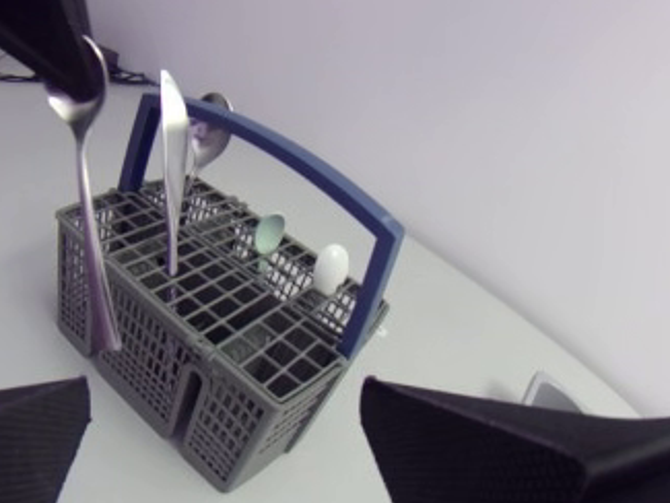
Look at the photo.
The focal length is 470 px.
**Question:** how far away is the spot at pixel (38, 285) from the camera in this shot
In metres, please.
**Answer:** roughly 0.379 m

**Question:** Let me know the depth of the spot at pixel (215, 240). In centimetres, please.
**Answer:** roughly 33.9 cm

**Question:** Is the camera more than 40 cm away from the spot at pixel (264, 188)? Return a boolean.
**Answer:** true

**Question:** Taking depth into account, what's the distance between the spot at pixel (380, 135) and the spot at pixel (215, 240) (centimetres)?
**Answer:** roughly 49.4 cm

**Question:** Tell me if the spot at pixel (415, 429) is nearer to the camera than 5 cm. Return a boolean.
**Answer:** false

